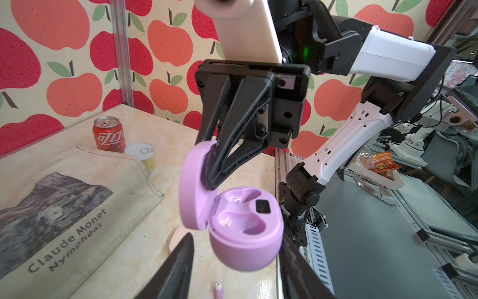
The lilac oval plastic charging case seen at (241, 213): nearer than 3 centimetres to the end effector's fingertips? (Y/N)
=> Y.
